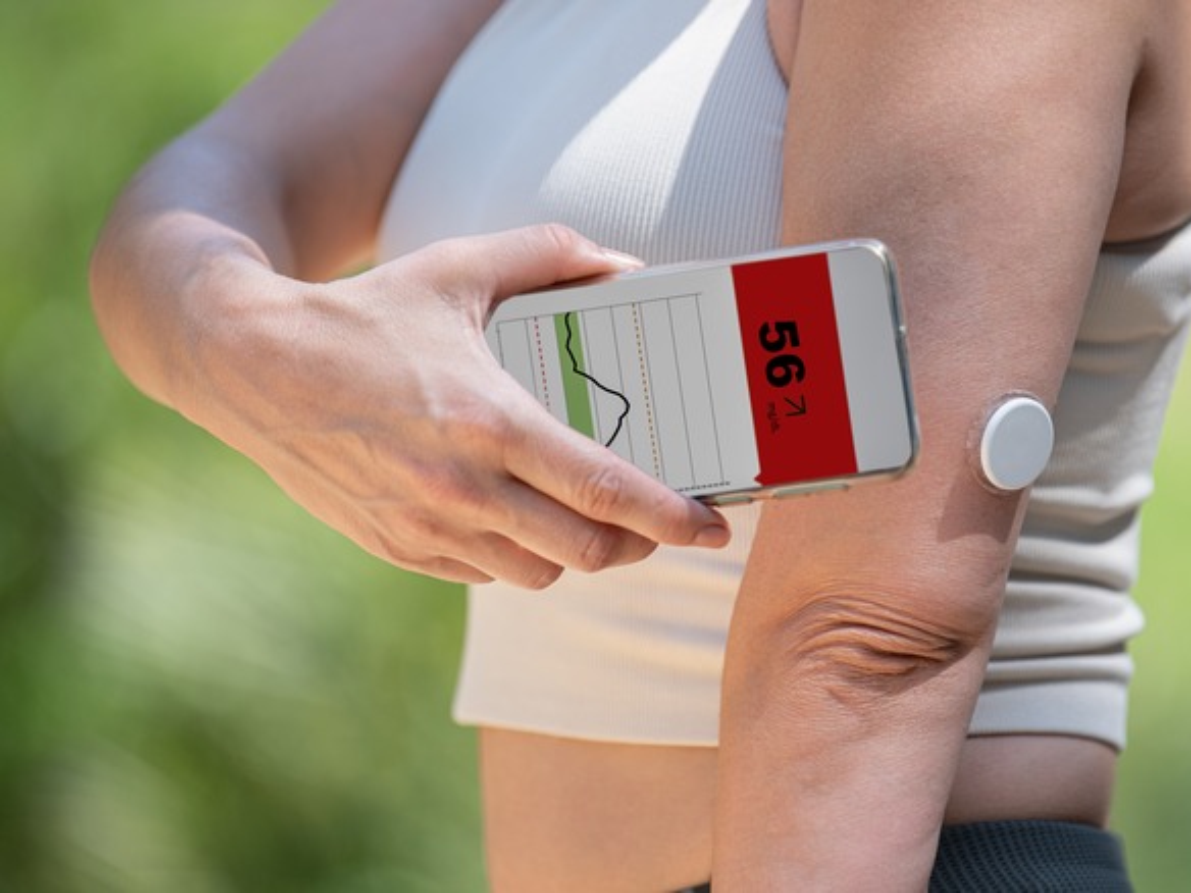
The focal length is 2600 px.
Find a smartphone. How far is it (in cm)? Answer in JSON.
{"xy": [727, 368], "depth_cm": 79.6}
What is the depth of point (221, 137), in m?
1.045
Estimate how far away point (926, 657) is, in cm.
80.7
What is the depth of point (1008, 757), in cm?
91.4
